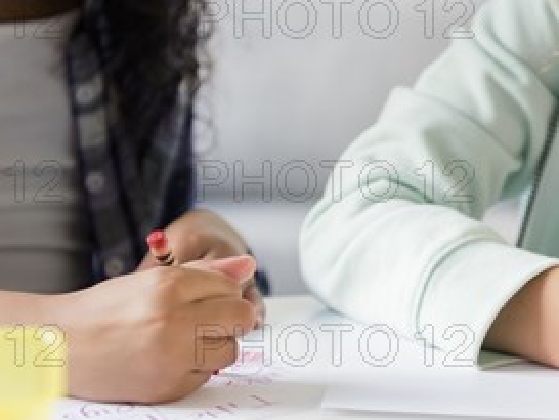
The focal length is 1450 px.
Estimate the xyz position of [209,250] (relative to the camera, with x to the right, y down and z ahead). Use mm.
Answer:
(-51, 30, 1068)

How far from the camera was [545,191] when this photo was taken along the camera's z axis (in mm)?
1087

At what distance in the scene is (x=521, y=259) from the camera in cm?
87

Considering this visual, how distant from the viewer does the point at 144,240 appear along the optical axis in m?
1.21

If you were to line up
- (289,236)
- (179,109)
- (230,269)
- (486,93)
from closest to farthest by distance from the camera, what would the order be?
(230,269)
(486,93)
(179,109)
(289,236)

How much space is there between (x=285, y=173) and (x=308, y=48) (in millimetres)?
144

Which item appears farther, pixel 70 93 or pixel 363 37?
pixel 363 37

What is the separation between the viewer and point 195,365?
30.3 inches

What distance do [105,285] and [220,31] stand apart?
885 millimetres

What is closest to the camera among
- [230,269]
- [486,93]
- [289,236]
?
[230,269]

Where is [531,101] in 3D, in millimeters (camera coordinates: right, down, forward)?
(185, -80, 1058)

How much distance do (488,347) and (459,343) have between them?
0.02m

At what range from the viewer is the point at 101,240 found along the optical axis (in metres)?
1.19

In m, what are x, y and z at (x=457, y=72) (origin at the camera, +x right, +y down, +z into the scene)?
(0.13, -0.10, 1.06)

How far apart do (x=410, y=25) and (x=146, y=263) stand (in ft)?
2.30

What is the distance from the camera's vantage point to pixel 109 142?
3.95ft

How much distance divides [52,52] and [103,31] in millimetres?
46

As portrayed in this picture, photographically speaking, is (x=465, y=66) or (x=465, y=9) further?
(x=465, y=9)

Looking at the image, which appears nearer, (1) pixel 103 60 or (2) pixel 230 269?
(2) pixel 230 269

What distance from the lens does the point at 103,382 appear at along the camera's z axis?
75 cm

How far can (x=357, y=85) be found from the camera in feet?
5.25

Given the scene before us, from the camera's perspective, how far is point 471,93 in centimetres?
104

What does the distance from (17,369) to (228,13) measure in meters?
1.28
